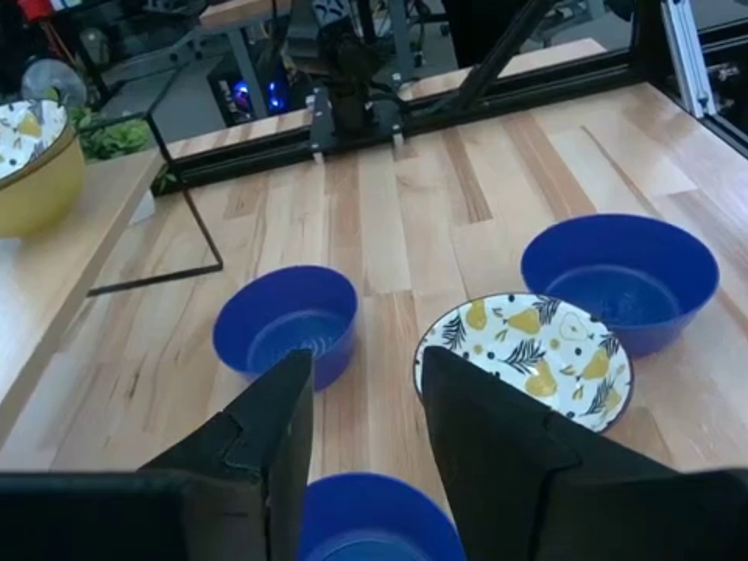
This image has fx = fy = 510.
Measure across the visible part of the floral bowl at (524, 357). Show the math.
Real size ≈ 12.1 cm
Edge pixels: (425, 333), (631, 375)
Size in pixels = √((631 − 425)² + (375 − 333)²) = 210 px
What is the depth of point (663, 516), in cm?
4.2
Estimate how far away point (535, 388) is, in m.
0.337
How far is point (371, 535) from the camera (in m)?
0.299
